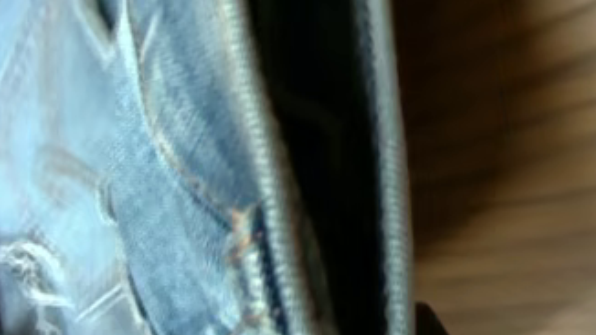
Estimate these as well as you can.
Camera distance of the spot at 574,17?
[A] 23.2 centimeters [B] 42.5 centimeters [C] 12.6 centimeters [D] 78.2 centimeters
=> C
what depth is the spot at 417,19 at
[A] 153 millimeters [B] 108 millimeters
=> A
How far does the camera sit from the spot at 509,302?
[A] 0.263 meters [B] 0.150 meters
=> B
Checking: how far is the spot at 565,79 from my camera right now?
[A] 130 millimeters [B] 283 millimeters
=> A
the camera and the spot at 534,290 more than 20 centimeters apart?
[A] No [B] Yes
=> A
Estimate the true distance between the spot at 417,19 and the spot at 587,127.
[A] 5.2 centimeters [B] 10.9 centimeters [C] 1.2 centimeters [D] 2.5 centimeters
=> A
